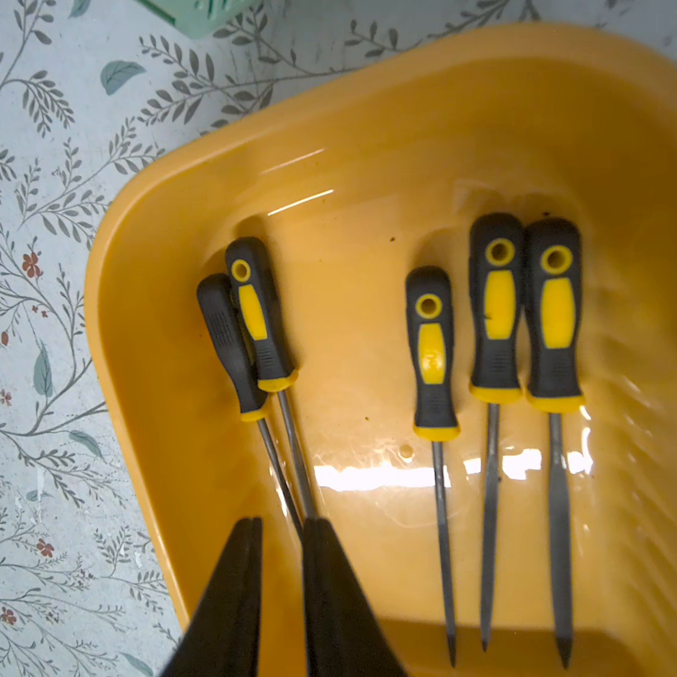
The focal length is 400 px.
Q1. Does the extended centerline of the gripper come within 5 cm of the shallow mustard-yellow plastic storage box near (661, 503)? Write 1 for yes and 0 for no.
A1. 0

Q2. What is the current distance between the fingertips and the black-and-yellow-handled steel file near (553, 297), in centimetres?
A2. about 10.7 cm

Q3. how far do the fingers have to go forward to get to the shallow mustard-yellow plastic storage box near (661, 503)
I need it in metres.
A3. about 0.023 m

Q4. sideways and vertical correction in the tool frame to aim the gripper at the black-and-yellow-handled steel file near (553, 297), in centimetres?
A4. 8.5 cm to the right, 3.3 cm up

